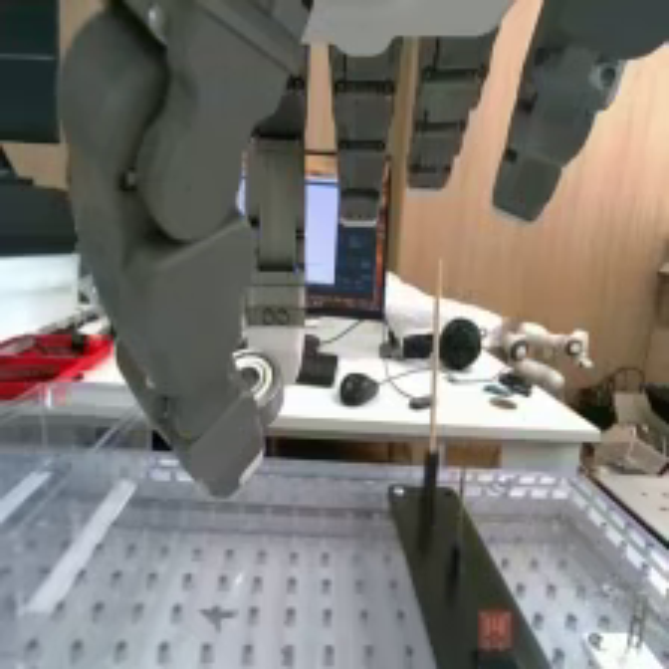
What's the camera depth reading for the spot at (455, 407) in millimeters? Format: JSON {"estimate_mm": 827}
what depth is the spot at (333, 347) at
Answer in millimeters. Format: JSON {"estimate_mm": 1133}
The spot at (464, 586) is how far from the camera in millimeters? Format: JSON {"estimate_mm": 295}
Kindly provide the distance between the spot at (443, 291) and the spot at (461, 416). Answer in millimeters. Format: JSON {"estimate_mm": 1851}
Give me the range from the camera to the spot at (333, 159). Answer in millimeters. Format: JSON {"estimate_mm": 1054}
